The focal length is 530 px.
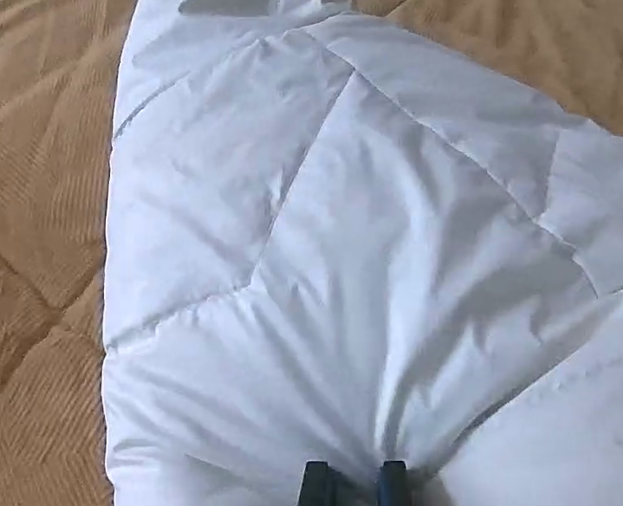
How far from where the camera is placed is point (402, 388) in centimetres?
12.3

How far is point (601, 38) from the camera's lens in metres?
0.396

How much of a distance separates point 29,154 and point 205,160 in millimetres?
174

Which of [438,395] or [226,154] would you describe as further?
[226,154]

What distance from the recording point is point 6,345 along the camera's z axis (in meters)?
0.225

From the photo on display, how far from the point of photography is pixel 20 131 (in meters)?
0.282

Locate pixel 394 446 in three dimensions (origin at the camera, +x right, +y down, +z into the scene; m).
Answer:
(0.019, 0.046, 0.119)

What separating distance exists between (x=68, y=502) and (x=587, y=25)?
1.688 ft

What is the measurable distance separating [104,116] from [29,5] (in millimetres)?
189

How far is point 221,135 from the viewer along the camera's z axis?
0.170 metres

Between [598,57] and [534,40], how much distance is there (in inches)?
2.36

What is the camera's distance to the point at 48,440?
0.206 metres

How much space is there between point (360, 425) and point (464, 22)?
1.125 ft

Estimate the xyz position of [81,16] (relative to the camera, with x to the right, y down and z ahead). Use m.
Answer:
(-0.175, -0.184, 0.353)

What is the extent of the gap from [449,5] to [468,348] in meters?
0.344

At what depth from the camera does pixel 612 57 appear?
377 mm

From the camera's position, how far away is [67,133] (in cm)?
28.3

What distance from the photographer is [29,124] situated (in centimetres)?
28.5

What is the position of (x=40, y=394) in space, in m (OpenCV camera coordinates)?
(-0.125, 0.059, 0.216)
